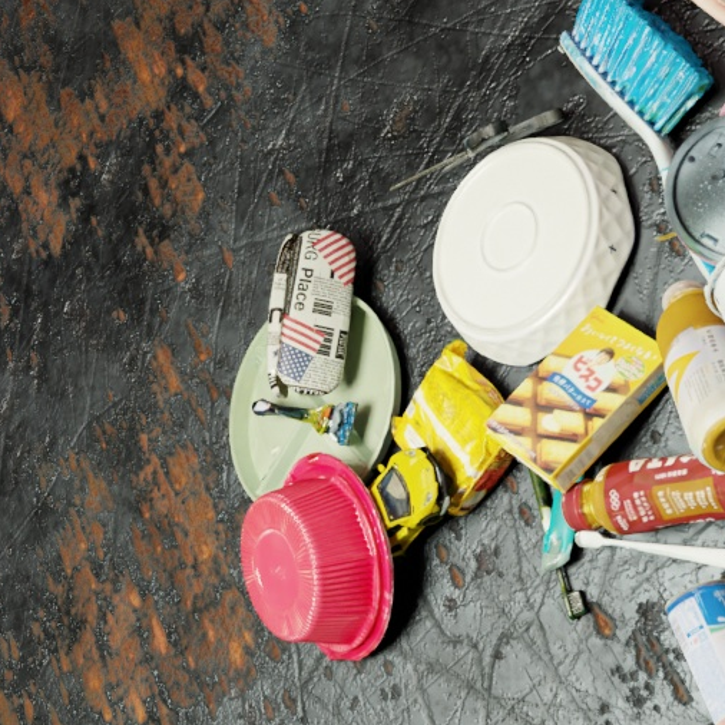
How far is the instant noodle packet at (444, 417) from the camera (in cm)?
115.0
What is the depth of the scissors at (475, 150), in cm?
117.0
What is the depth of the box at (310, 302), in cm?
126.1
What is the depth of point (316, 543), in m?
1.151
